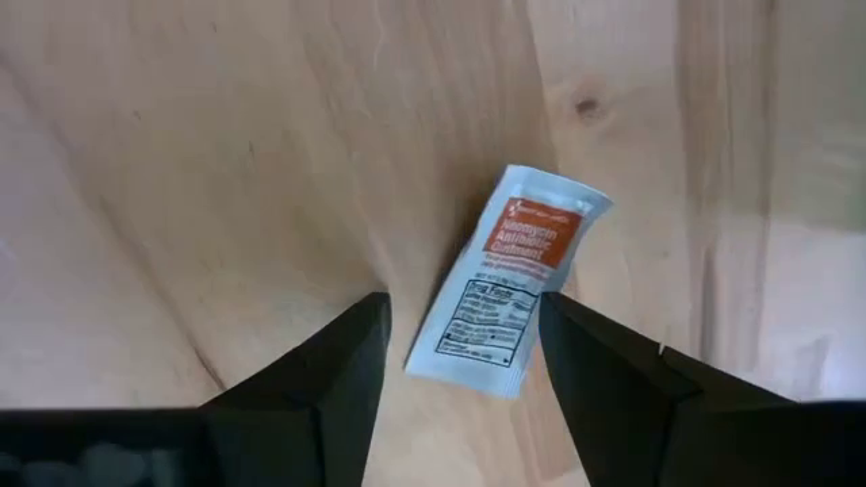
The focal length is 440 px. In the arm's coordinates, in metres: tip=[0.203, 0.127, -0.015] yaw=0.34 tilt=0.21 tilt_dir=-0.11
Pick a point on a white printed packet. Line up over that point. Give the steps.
White printed packet: pixel (479, 330)
Spot straight below the gripper: (473, 317)
Error right in the picture ≈ 0.002 m
Error up in the picture ≈ -0.005 m
Picture right, in the arm's axes = (cos(yaw), sin(yaw)) = (cos(0.34), sin(0.34)) = (0.943, 0.333)
Picture up, in the arm's axes = (-sin(yaw), cos(yaw)) = (-0.333, 0.943)
Move = error right * picture right + error up * picture up = 0.002 * (0.943, 0.333) + (-0.005) * (-0.333, 0.943) = (0.004, -0.004) m
New position = tip + move = (0.203, 0.127) + (0.004, -0.004) = (0.207, 0.123) m
Distance to move = sqrt(0.004^2 + (-0.004)^2) = 0.006 m
Lined up before the move (within 0.02 m)? 0.006 < 0.02, so yes
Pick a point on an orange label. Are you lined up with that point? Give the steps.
Orange label: pixel (536, 227)
Spot straight below the gripper: (473, 317)
Error right in the picture ≈ 0.014 m
Error up in the picture ≈ 0.023 m
Picture right, in the arm's axes = (cos(yaw), sin(yaw)) = (cos(0.34), sin(0.34)) = (0.943, 0.333)
Picture up, in the arm's axes = (-sin(yaw), cos(yaw)) = (-0.333, 0.943)
Move = error right * picture right + error up * picture up = 0.014 * (0.943, 0.333) + 0.023 * (-0.333, 0.943) = (0.006, 0.026) m
New position = tip + move = (0.203, 0.127) + (0.006, 0.026) = (0.209, 0.153) m
Distance to move = sqrt(0.006^2 + 0.026^2) = 0.027 m
Lined up (within 0.02 m)? 0.027 >= 0.02, so no
